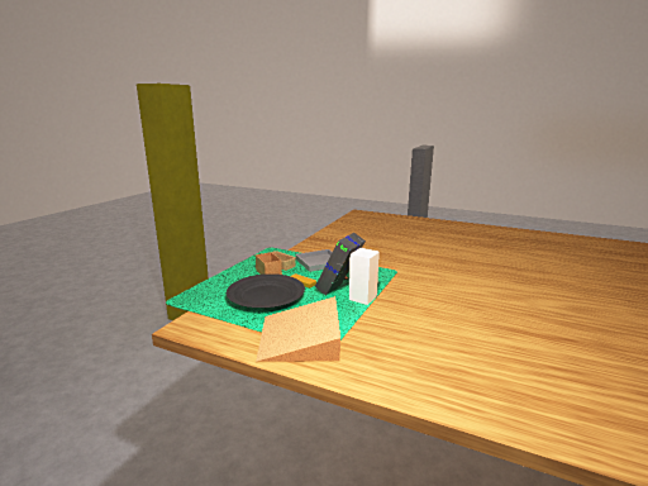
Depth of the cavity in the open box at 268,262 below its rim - 4.1 centimetres
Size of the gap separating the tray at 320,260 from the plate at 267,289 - 8.3 centimetres
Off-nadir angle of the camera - 71°
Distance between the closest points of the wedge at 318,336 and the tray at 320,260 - 23.2 centimetres
